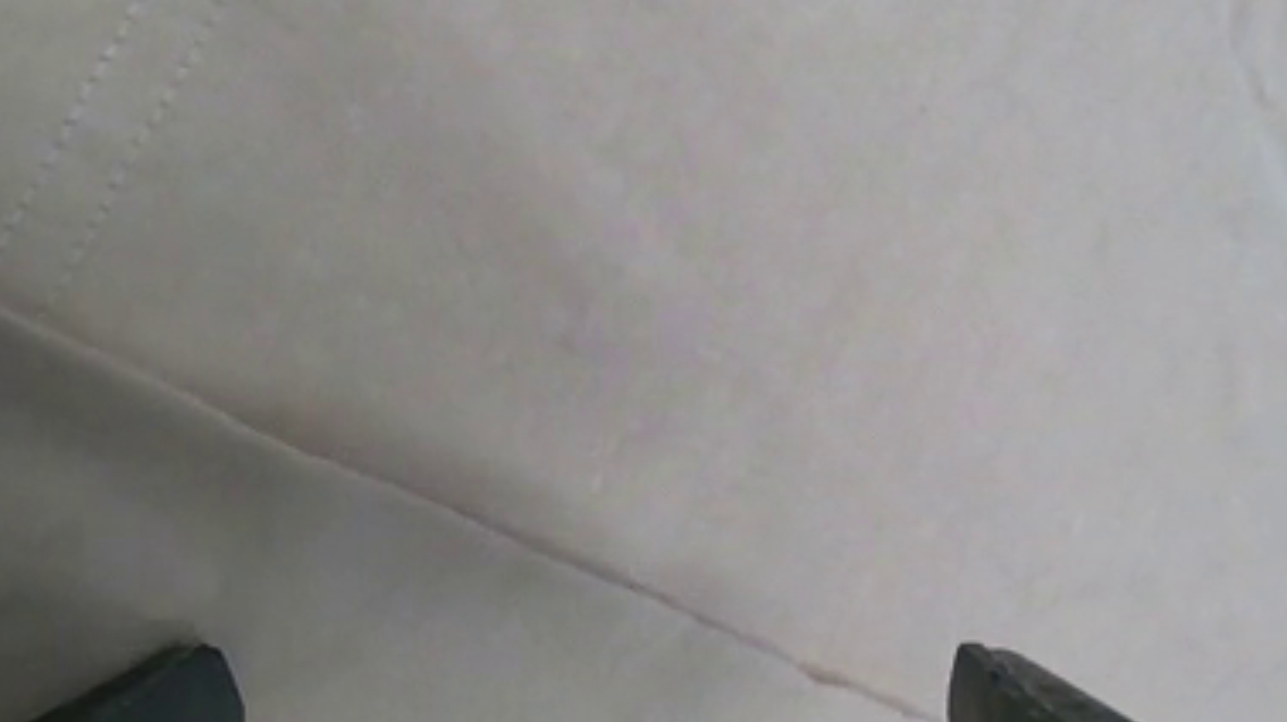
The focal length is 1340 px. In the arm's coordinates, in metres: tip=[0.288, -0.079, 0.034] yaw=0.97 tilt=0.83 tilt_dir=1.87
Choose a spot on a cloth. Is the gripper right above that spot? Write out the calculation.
Cloth: pixel (835, 206)
Where the gripper would land: (470, 609)
Gap right in the image ≈ 0.059 m
Gap up in the image ≈ 0.049 m
Image right, in the arm's axes = (cos(yaw), sin(yaw)) = (cos(0.97), sin(0.97)) = (0.565, 0.825)
Image up, in the arm's axes = (-sin(yaw), cos(yaw)) = (-0.825, 0.565)
Move = gap right * image right + gap up * image up = 0.059 * (0.565, 0.825) + 0.049 * (-0.825, 0.565) = (-0.007, 0.076) m
New position = tip + move = (0.288, -0.079) + (-0.007, 0.076) = (0.281, -0.003) m
Distance to move = sqrt((-0.007)^2 + 0.076^2) = 0.076 m
Lined up (within 0.02 m)? 0.076 >= 0.02, so no
